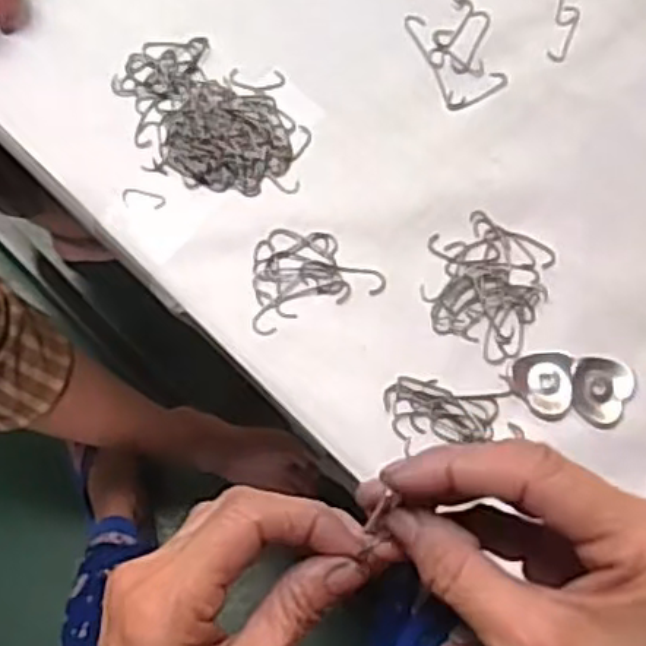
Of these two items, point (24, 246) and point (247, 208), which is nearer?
point (247, 208)

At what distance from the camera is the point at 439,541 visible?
26.6 cm

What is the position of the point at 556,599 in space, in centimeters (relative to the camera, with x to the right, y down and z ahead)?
(6.4, 7.6, 25.3)

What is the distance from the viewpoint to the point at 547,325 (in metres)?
0.494

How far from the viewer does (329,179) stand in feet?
1.709

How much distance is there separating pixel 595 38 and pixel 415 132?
124mm

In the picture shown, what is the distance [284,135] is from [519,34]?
0.154 metres

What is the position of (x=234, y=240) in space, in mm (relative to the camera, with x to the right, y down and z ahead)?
(-49, -46, 505)

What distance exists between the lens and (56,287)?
49.04 inches

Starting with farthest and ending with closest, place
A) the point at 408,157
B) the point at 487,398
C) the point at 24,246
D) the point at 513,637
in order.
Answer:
the point at 24,246
the point at 408,157
the point at 487,398
the point at 513,637

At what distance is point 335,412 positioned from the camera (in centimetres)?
47.4

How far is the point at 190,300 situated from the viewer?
1.628 feet

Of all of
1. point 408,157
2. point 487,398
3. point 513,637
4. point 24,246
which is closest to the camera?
point 513,637

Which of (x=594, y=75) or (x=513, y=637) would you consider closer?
(x=513, y=637)

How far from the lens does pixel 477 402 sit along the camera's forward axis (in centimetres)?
47.8

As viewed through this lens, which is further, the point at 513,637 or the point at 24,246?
the point at 24,246

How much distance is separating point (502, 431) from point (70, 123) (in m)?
0.297

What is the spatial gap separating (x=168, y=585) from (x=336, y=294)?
9.84 inches

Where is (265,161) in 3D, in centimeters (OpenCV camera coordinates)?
(-3.3, -9.2, 52.1)

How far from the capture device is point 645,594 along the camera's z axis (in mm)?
241

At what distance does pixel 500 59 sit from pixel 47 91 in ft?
0.875

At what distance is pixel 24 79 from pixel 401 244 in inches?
9.55

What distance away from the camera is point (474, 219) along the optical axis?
0.512 meters
